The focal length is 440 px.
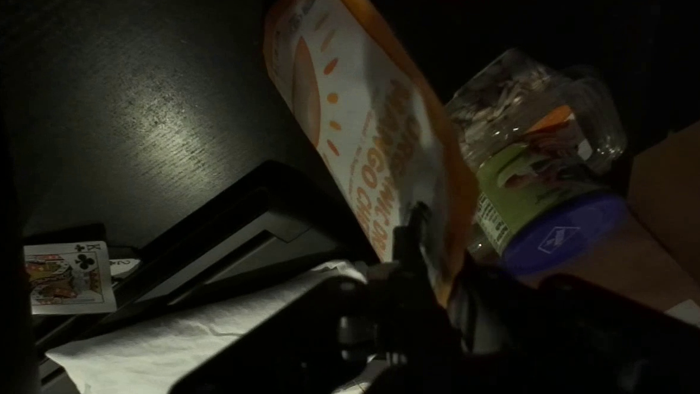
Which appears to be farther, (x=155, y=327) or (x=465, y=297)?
(x=155, y=327)

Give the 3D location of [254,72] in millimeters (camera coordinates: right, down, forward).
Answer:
(-62, -81, 284)

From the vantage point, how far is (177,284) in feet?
1.233

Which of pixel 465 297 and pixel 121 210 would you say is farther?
pixel 121 210

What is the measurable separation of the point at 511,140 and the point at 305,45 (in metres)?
0.176

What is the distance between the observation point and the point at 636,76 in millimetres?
410

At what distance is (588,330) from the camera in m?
0.109

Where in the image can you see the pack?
(376,134)

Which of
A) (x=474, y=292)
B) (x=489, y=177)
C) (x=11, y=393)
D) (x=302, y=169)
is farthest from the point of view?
(x=302, y=169)

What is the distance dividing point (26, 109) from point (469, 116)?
0.951ft

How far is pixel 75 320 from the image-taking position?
381mm

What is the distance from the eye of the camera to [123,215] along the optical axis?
34.1cm

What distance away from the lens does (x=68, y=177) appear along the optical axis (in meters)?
0.299

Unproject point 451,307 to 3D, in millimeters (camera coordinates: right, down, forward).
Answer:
(34, 37, 145)

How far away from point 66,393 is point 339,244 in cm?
33.2

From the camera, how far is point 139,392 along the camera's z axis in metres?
0.414

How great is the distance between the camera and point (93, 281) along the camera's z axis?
13.66 inches

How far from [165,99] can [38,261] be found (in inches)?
6.81
